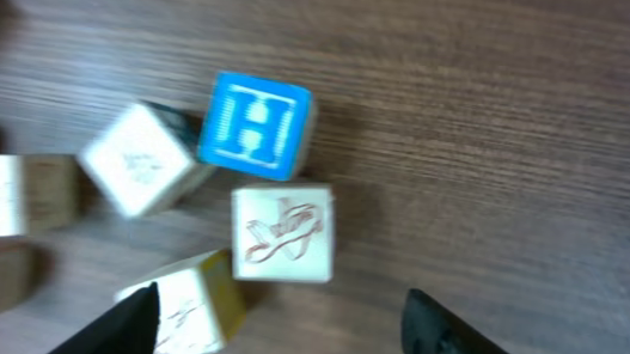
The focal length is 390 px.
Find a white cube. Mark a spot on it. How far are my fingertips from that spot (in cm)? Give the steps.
Where the fingertips would meet: pixel (280, 307), depth ≈ 9.5 cm
White cube: pixel (10, 194), depth ≈ 14.2 cm
Forward = object depth − fingertip depth = 14.2 − 9.5 = 4.7 cm
Right of the fingertips ≈ -10.0 cm
Down from the fingertips ≈ -2.4 cm
Distance = √(forward² + right² + down²) = √(4.7² + (-10.0)² + (-2.4)²) = 11.3 cm
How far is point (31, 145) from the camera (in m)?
0.174
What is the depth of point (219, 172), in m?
0.160
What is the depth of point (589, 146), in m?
0.138
